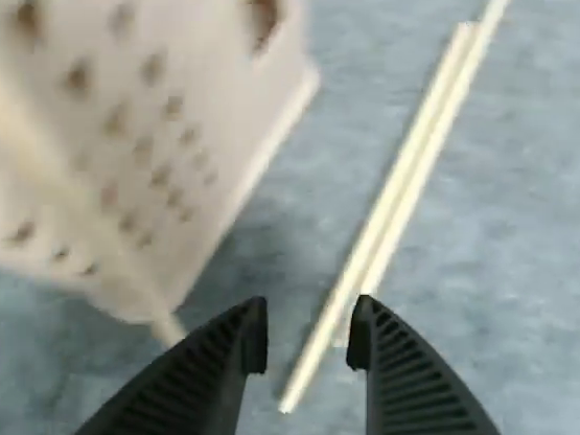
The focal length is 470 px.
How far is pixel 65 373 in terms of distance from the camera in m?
0.180

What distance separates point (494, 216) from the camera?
7.48 inches

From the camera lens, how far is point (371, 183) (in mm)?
199

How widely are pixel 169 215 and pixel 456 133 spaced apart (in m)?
0.127

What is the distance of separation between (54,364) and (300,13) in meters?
0.160

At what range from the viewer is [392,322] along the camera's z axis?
114 millimetres

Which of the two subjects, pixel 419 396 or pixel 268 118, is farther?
pixel 268 118

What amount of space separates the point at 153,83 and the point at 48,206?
3.6 cm

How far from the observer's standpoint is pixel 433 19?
22.4 cm

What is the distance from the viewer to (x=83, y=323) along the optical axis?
0.186 meters

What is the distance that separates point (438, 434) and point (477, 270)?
0.115 meters

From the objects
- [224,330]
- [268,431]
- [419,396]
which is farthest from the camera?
[268,431]

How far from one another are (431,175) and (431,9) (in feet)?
0.284

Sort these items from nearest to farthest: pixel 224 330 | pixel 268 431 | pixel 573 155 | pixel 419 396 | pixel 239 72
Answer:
pixel 419 396
pixel 224 330
pixel 239 72
pixel 268 431
pixel 573 155

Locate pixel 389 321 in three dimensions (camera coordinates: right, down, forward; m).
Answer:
(0.024, 0.025, 0.114)

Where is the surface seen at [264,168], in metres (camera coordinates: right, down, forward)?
(-0.011, -0.021, 0.204)

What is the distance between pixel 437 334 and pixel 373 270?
0.033 metres

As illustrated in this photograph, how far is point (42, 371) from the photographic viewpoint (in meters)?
0.181

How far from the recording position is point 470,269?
18.3 cm

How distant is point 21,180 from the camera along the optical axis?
0.305 feet

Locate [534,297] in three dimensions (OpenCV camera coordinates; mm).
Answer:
(93, 30, 178)

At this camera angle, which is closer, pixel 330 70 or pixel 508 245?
pixel 508 245

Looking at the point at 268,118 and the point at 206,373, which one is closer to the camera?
the point at 206,373
